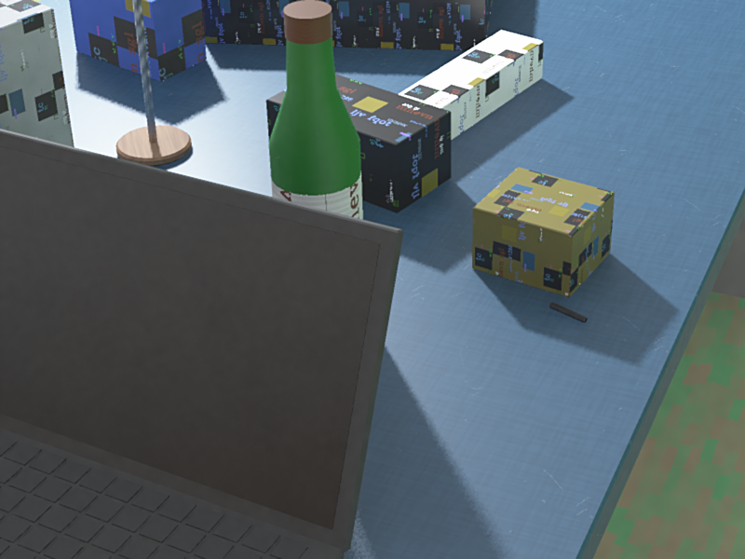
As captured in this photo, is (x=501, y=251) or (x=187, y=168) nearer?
(x=501, y=251)

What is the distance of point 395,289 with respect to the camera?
3.536 feet

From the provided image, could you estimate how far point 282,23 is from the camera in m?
1.43

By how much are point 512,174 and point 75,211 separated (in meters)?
0.36

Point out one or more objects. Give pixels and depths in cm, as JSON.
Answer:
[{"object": "box", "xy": [481, 78], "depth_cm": 128.5}]

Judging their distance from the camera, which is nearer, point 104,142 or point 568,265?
point 568,265

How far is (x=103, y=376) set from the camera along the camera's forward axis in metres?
0.89

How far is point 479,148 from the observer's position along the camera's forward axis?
1.26 metres

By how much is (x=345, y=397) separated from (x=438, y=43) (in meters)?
0.67

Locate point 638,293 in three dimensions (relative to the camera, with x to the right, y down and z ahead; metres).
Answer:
(0.190, 0.010, 1.066)

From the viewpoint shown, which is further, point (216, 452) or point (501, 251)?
point (501, 251)

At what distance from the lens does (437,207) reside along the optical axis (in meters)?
1.18

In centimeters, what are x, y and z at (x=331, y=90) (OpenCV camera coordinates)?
(-2.6, -12.0, 94.5)

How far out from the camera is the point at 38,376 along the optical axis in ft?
3.00

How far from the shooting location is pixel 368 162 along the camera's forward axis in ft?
3.82

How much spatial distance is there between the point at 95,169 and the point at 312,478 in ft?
0.73

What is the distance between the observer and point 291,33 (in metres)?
0.92

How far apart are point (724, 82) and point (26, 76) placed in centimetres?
64.9
